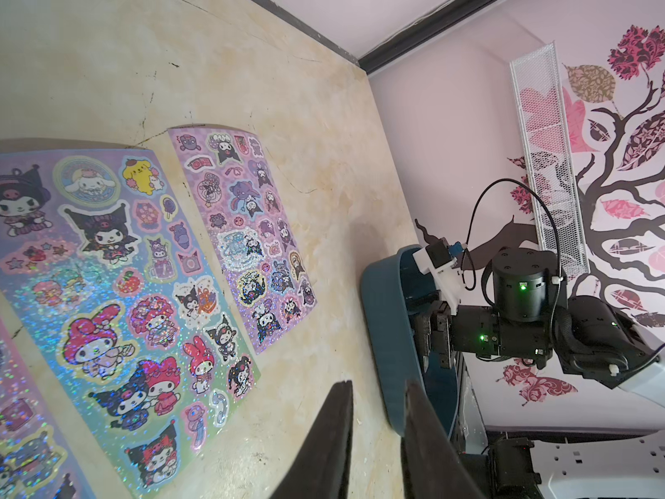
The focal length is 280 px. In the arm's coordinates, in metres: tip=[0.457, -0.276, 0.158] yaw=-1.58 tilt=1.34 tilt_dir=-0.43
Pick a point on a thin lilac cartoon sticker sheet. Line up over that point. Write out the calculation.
Thin lilac cartoon sticker sheet: pixel (221, 156)
Going straight down, the gripper lands at: (155, 418)
Gap right in the image ≈ -0.026 m (measured parallel to the ground, though from here the point appears right of the landing spot)
Gap up in the image ≈ 0.170 m
Image right, in the arm's axes = (cos(yaw), sin(yaw)) = (cos(-1.58), sin(-1.58)) = (-0.009, -1.000)
Image up, in the arm's axes = (-sin(yaw), cos(yaw)) = (1.000, -0.009)
Move = gap right * image right + gap up * image up = -0.026 * (-0.009, -1.000) + 0.170 * (1.000, -0.009) = (0.170, 0.024) m
New position = tip + move = (0.457, -0.276) + (0.170, 0.024) = (0.627, -0.252) m
Distance to move = sqrt(0.170^2 + 0.024^2) = 0.172 m
Lined up before moving (within 0.02 m)? 0.172 >= 0.02, so no
